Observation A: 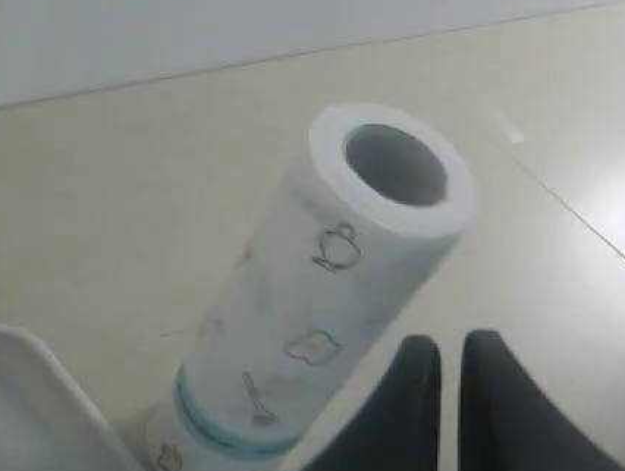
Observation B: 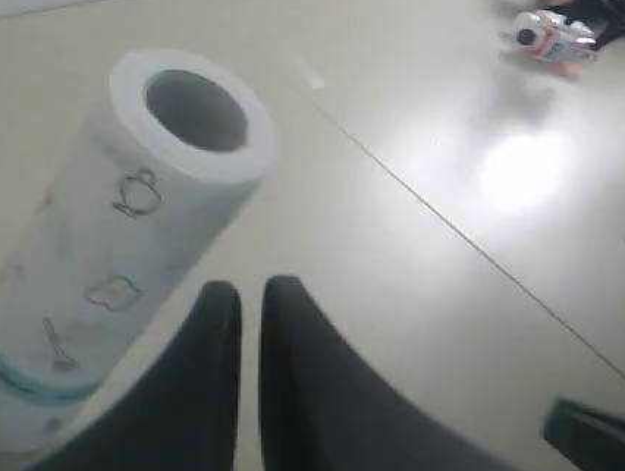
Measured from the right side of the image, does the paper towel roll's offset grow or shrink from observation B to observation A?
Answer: shrink
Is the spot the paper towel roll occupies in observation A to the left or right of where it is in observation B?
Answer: right
